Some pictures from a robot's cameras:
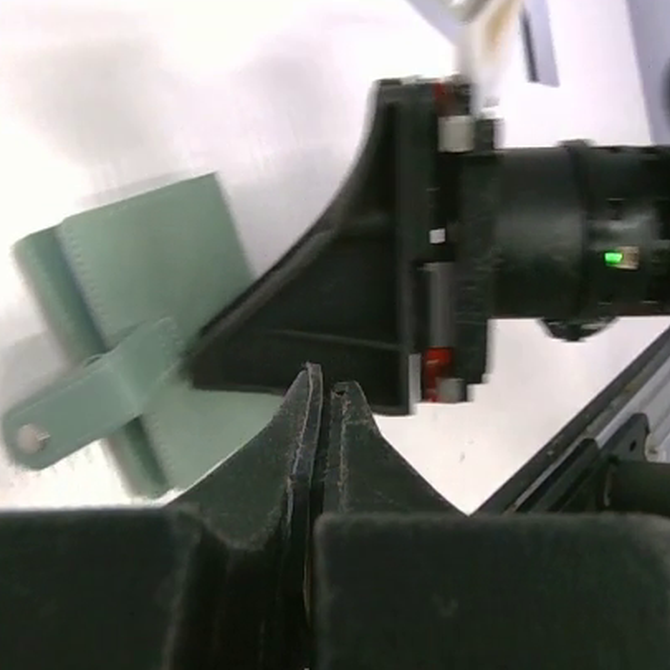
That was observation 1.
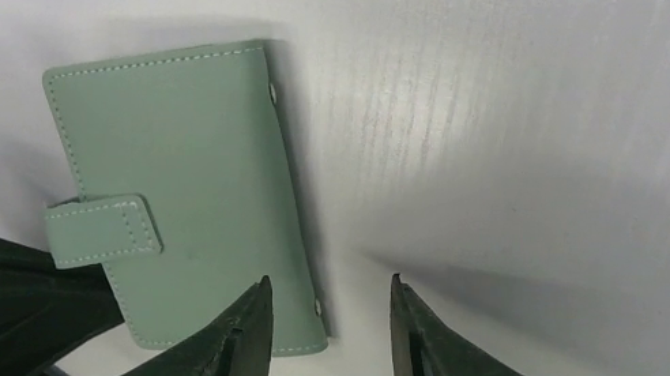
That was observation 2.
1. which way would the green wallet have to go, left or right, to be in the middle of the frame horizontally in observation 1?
right
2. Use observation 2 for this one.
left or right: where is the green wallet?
left
